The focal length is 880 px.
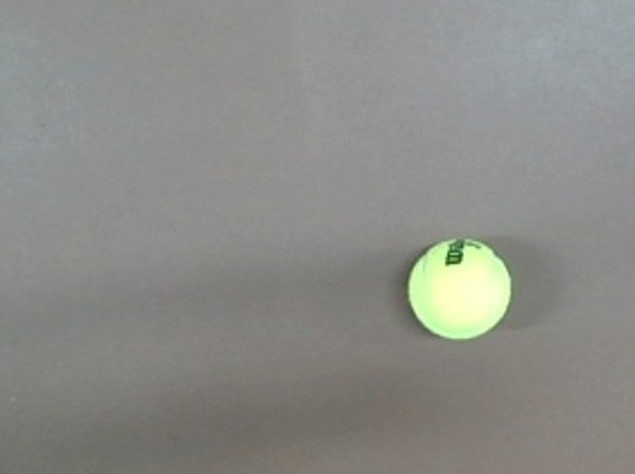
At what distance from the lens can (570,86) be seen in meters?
0.582

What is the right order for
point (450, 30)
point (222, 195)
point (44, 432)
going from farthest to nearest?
point (44, 432), point (222, 195), point (450, 30)

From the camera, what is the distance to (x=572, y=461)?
2.034 ft

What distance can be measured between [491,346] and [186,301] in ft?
0.736

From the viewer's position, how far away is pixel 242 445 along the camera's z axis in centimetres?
66.9

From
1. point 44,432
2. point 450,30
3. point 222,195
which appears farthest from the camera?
point 44,432

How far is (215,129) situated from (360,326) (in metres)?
0.172

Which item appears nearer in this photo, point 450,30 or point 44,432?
point 450,30

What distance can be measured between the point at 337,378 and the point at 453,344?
0.292 feet

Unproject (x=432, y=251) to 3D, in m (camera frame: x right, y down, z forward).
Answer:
(0.077, 0.010, 0.574)

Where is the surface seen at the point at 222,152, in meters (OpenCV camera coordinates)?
(-0.064, -0.059, 0.638)

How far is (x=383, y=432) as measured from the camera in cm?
64.5

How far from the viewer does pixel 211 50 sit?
2.062ft

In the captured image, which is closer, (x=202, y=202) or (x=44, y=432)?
(x=202, y=202)

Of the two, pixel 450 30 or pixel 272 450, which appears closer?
pixel 450 30

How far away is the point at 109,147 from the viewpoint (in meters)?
0.654

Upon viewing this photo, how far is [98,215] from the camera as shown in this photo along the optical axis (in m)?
0.663

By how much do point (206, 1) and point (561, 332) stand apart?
1.109 ft

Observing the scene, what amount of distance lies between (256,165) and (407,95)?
0.387ft

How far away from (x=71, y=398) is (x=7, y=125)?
0.205 metres

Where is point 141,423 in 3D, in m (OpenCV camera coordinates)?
(-0.130, 0.141, 0.682)

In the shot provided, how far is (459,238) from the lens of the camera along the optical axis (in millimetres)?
612

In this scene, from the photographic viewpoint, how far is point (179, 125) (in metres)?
0.641
